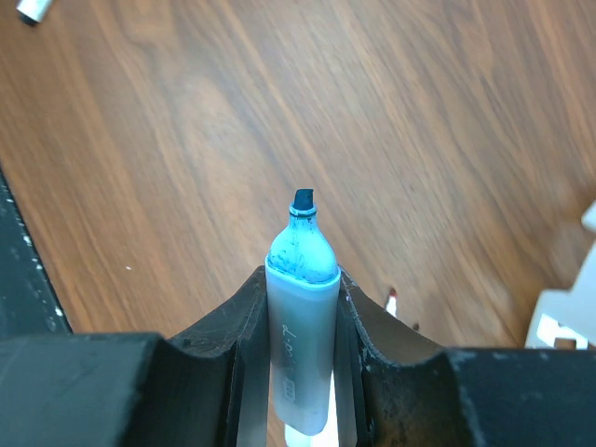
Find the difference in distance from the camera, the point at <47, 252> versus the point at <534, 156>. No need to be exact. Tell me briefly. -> From the camera, the point at <47, 252> is more distant than the point at <534, 156> by 53mm.
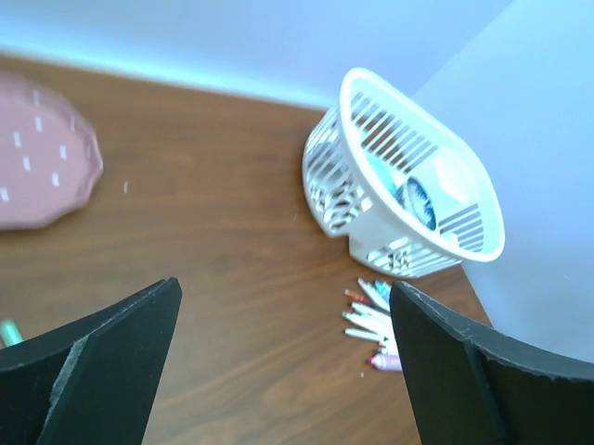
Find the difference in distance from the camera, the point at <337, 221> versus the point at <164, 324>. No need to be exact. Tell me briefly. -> From the camera, the point at <337, 221> is more distant than the point at <164, 324> by 484mm.
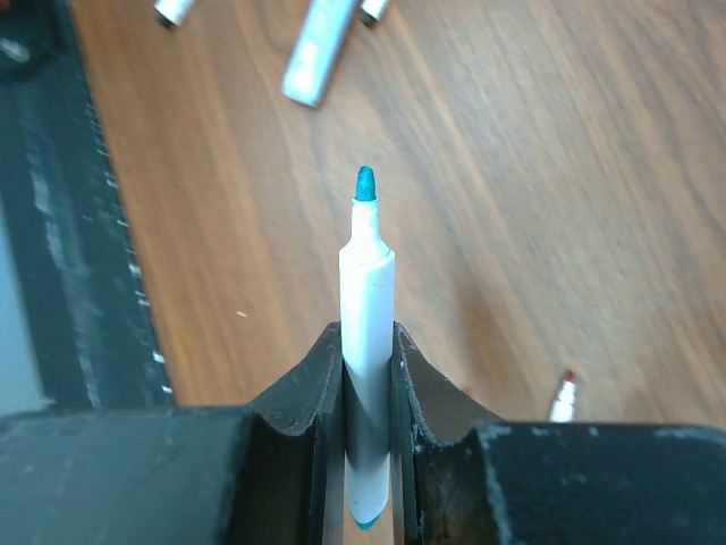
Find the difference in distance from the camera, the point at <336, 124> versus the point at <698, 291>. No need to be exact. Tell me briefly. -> From the camera, the point at <336, 124> is more distant than the point at <698, 291> by 59mm.
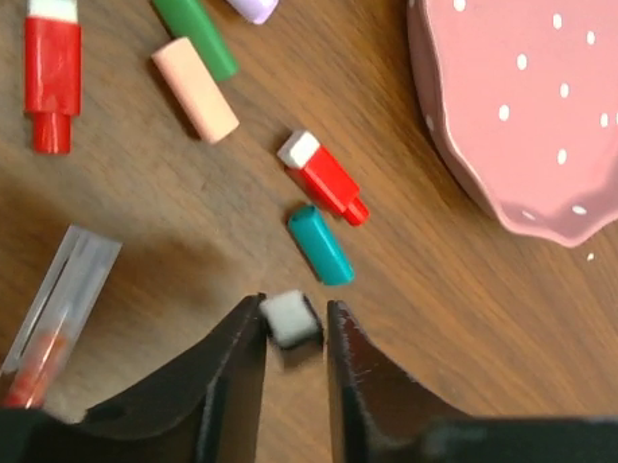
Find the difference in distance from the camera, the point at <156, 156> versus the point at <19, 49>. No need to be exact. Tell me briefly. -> From the camera, the point at <156, 156> is more distant than the point at <19, 49> by 22mm.
